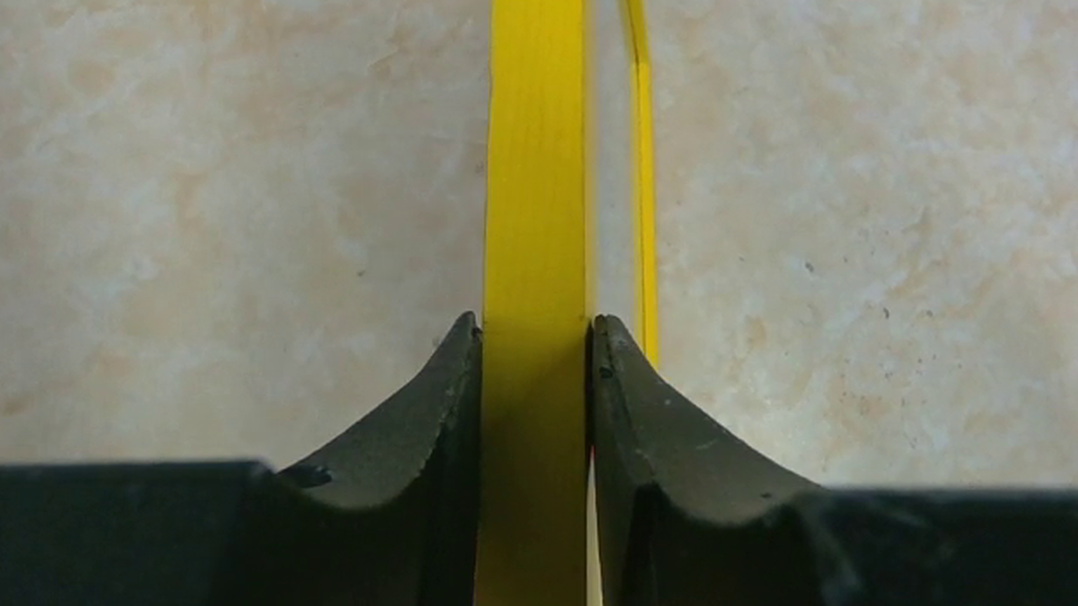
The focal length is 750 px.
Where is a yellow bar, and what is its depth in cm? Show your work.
Position in the image: (537, 230)
Edge pixels: (487, 237), (587, 238)
Apparent span = √((587 - 487)² + (238 - 237)²) = 100 px
Actual span ≈ 1.9 cm
Depth = focal length × actual span / apparent span = 750 × 1.9 / 100 = 14.2 cm
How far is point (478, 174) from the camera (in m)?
0.488
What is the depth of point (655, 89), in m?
0.512
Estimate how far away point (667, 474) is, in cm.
7.4
